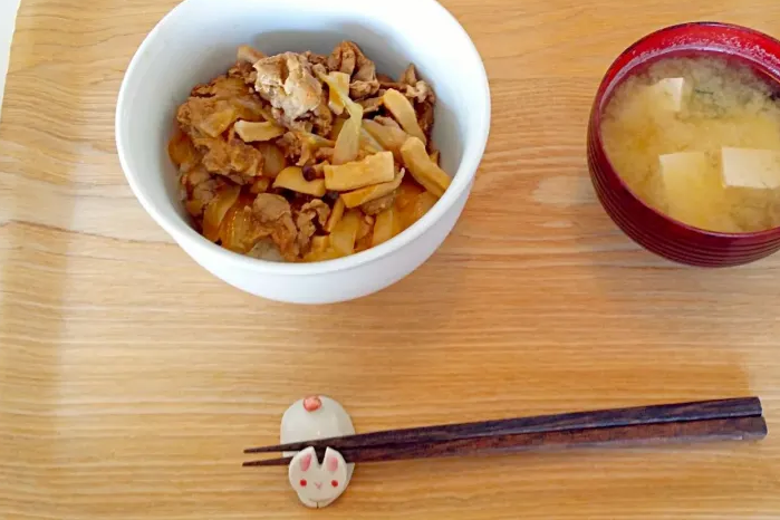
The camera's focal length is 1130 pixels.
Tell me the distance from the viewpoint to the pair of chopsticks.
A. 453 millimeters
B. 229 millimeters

A

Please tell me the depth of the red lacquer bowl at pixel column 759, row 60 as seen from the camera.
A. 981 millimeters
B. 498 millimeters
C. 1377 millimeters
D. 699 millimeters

B

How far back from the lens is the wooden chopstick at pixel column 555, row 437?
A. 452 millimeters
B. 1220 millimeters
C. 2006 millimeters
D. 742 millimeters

A

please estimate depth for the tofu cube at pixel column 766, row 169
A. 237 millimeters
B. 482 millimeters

B

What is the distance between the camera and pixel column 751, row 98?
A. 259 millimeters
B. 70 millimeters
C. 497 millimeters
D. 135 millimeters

C

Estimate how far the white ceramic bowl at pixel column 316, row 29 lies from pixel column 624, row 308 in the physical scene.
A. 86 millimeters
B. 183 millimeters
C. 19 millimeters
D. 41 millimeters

B

